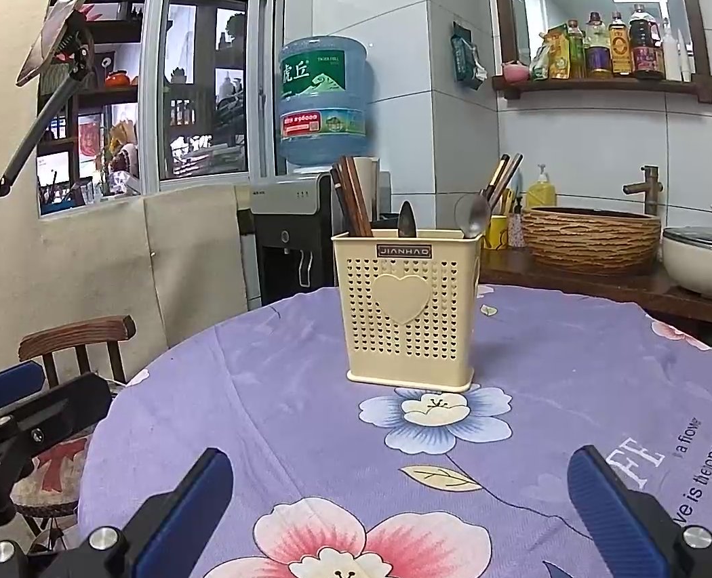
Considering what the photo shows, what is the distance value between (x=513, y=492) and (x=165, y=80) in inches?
53.48

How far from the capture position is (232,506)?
0.262 meters

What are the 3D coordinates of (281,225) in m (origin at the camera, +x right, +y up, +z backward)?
(-0.214, 0.182, -1.177)

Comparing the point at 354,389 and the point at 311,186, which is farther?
the point at 311,186

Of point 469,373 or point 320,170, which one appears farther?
point 320,170

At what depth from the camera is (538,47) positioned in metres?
1.176

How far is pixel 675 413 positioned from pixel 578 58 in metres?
1.179

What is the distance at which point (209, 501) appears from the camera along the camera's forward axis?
0.092 m

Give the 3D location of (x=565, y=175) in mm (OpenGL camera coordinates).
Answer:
(680, 394, -1224)

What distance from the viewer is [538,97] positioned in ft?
4.035

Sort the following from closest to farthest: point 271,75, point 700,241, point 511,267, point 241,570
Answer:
point 241,570 → point 700,241 → point 511,267 → point 271,75

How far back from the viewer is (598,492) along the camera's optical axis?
0.080m

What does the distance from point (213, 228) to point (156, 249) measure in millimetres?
194

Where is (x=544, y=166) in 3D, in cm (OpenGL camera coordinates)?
(61.1, 42.0, -123.9)

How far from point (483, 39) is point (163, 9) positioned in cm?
105.8

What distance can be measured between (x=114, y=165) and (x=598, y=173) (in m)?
1.545

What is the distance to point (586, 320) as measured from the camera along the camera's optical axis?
56.3 cm

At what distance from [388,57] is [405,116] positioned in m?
0.208

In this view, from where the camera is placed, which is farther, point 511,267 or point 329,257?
point 329,257

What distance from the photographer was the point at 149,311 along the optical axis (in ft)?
3.561

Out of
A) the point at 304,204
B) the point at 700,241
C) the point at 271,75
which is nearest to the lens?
the point at 700,241

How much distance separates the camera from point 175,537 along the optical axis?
0.239 ft

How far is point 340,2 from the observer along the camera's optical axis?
3.987ft
